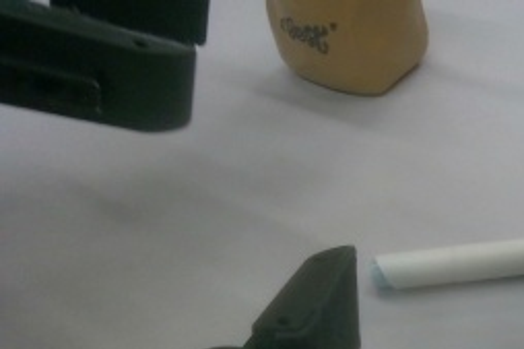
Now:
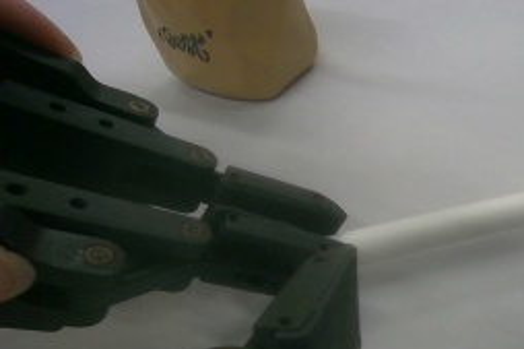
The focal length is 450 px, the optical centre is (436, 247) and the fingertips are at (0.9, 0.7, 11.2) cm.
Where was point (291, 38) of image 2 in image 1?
[405, 35]
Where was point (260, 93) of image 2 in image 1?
[369, 88]
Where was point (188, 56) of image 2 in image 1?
[307, 47]
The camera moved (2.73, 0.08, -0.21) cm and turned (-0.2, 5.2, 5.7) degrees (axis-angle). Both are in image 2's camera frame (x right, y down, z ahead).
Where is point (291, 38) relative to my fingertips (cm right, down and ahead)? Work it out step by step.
In image 1: (405, 35)
Lens distortion: small
Without the rotation = (405, 35) rotated by (0.2, -5.2, -5.7) degrees = (342, 37)
Parallax in x = 342 - 291 = 51 px
Pixels from centre = 342 - 436 = -94 px
Depth = (focal length · move right - pixels from centre · move ahead) / parallax = (450 · 2.73 - (-94) · (-0.21)) / 51 = (1228.5 - 19.74) / 51 = 1208.76 / 51 = 23.7 cm
Right of the camera = (x - centre x) · depth / focal length = (291 - 436) · 23.7 / 450 = -7.6 cm
Down from the camera = (y - centre y) · depth / focal length = (38 - 247) · 23.7 / 450 = -11.0 cm
Offset = (right, down, depth) - fingertips = (-7.6, -11.0, 23.7) - (0.9, 0.7, 11.2) = (-8.5, -11.7, 12.5) cm
Between the fingers? no
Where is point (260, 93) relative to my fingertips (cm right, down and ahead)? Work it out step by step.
In image 1: (369, 88)
Lens distortion: small
Without the rotation = (369, 88) rotated by (0.2, -5.2, -5.7) degrees = (311, 93)
Parallax in x = 311 - 260 = 51 px
Pixels from centre = 311 - 436 = -125 px
Depth = (focal length · move right - pixels from centre · move ahead) / parallax = (450 · 2.73 - (-125) · (-0.21)) / 51 = (1228.5 - 26.25) / 51 = 1202.25 / 51 = 23.6 cm
Right of the camera = (x - centre x) · depth / focal length = (260 - 436) · 23.6 / 450 = -9.2 cm
Down from the camera = (y - centre y) · depth / focal length = (93 - 247) · 23.6 / 450 = -8.1 cm
Offset = (right, down, depth) - fingertips = (-9.2, -8.1, 23.6) - (0.9, 0.7, 11.2) = (-10.1, -8.8, 12.4) cm
Between the fingers? no
